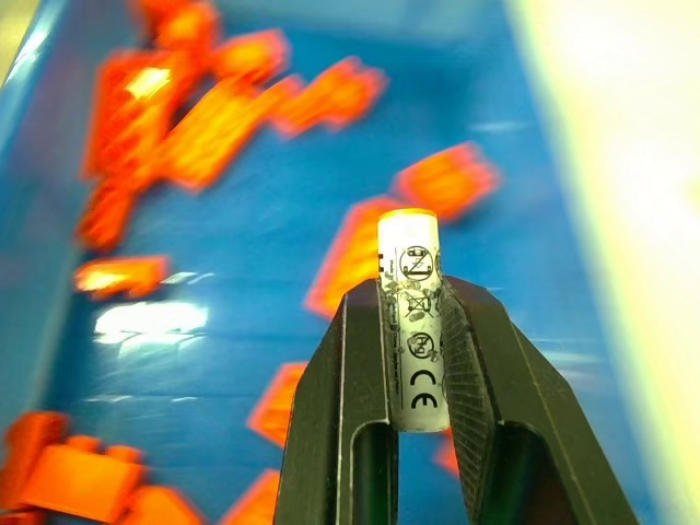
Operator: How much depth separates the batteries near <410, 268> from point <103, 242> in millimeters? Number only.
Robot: 100
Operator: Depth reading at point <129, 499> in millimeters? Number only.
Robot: 150
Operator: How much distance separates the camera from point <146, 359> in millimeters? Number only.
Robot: 179
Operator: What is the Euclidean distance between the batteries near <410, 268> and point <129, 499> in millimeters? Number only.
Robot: 135
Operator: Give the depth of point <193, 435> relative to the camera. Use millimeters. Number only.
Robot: 169
